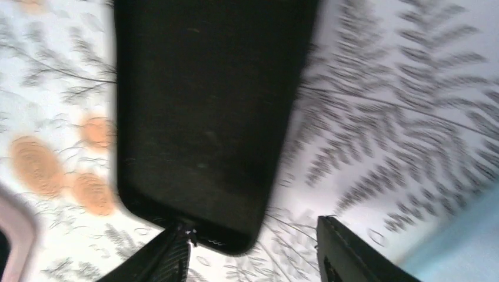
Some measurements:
side shift to align with the black case at x=212, y=53:
1.8 cm left
the pink phone case at x=17, y=226 left/right of gripper:
Left
Aim at the black case at x=212, y=53 image vertical direction:
Up
TCP to the pink phone case at x=17, y=226 along tool axis:
4.4 cm
